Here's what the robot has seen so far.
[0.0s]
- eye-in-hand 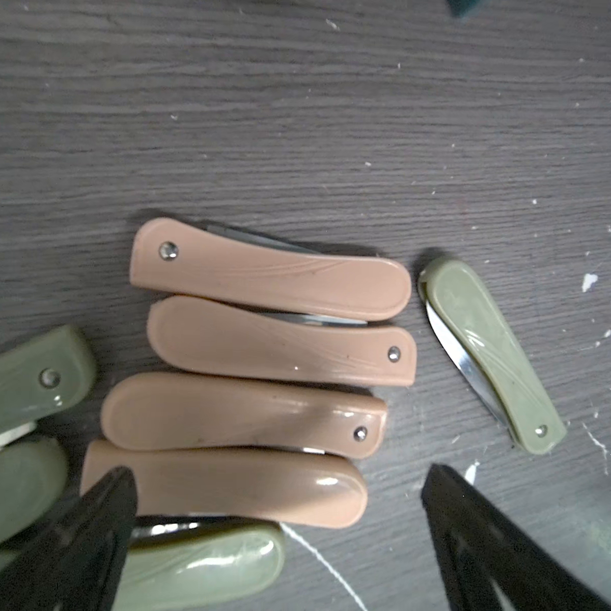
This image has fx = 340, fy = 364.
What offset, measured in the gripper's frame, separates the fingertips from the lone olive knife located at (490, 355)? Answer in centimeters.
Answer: 8.9 right / 0.4 up / 5.2 forward
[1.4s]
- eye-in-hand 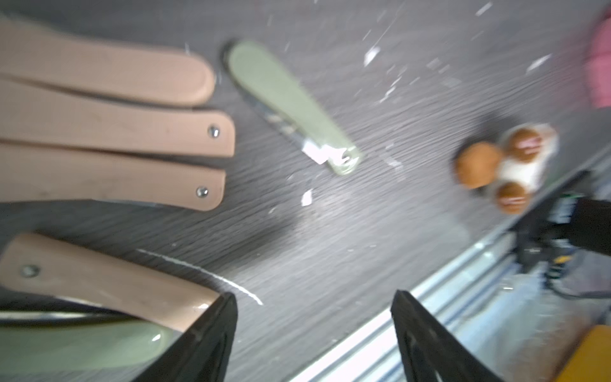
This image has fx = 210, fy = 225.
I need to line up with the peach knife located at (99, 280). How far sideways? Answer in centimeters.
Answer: 10.3 left
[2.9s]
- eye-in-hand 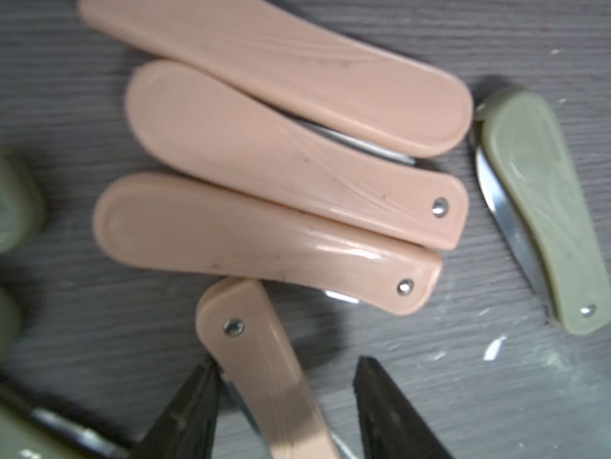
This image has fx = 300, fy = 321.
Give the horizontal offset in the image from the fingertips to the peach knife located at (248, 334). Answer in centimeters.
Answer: 0.9 left
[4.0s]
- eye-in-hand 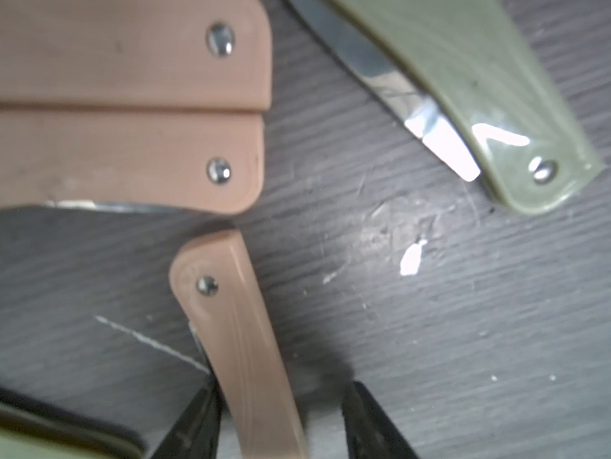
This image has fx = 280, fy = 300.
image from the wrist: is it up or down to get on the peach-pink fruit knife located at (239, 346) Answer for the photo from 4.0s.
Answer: up
